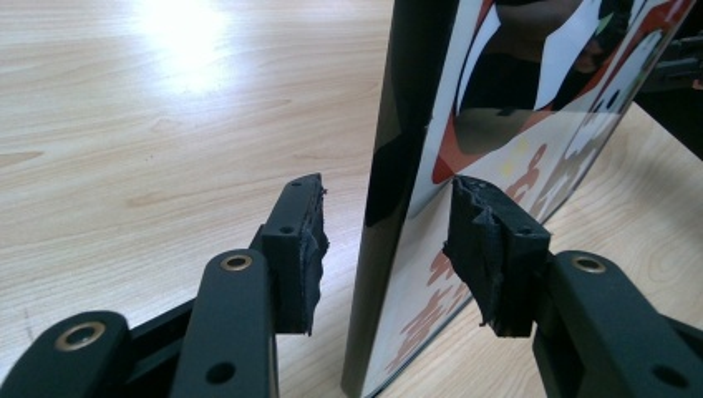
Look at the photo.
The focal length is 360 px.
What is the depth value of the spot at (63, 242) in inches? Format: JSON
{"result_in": 7.8}
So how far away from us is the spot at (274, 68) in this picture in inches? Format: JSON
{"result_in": 12.9}
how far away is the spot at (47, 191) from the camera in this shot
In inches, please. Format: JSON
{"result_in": 8.3}
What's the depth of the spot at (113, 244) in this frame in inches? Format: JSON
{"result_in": 8.1}
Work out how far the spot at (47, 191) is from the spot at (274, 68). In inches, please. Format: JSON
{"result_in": 7.8}
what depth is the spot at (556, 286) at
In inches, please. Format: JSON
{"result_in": 2.7}
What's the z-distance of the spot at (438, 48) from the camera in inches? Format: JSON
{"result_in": 2.8}
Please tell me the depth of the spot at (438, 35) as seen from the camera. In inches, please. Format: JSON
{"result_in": 2.7}
